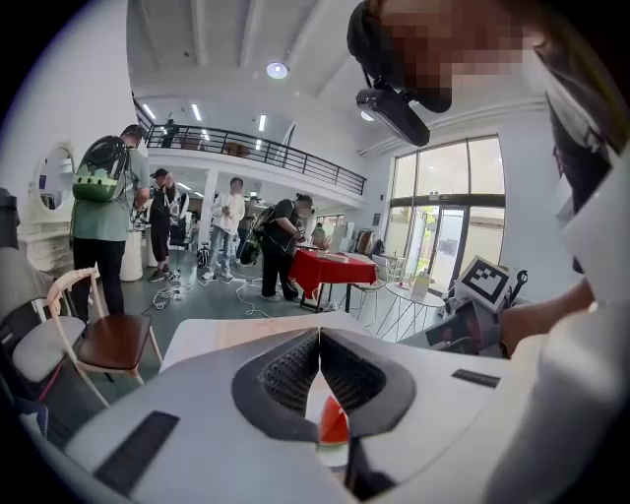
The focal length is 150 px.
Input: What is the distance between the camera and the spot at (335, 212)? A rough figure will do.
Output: Looks like 6.2 metres.
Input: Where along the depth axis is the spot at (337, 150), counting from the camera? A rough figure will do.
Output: 4.8 metres.
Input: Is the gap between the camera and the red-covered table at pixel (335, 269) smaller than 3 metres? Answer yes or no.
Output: Yes.
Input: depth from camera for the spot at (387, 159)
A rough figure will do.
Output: Around 4.5 metres.
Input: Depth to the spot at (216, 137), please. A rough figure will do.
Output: It's roughly 3.2 metres from the lens.
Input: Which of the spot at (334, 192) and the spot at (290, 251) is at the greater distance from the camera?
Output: I'd go with the spot at (334, 192).
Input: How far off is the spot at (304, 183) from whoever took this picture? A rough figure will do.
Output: 4.4 metres, roughly.
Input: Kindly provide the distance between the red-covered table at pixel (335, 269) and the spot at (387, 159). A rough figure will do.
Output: It's about 5.3 metres.
